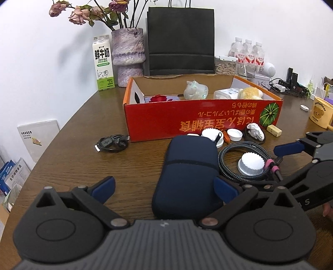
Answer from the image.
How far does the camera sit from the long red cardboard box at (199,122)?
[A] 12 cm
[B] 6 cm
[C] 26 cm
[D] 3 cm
C
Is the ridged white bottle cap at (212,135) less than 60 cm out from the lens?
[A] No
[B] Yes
B
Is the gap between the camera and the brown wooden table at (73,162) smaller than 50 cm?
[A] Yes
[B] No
A
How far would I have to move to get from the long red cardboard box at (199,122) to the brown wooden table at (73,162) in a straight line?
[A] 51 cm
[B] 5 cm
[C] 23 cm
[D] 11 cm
C
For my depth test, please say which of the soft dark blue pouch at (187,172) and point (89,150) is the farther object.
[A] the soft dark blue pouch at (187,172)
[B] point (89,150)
B
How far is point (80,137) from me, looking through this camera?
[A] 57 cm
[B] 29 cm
B
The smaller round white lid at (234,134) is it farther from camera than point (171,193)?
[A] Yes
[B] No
A
